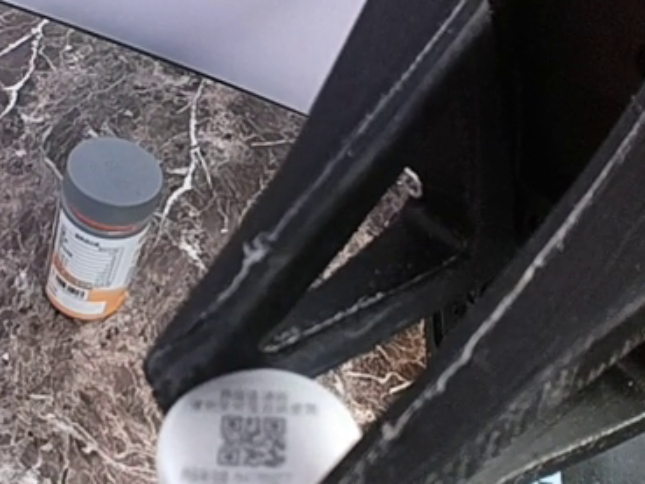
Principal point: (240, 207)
What is the position of the small white bottle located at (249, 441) in centimetres, measured from the camera along the axes x right, y down, z forward? (0.1, 2.9, 7.1)
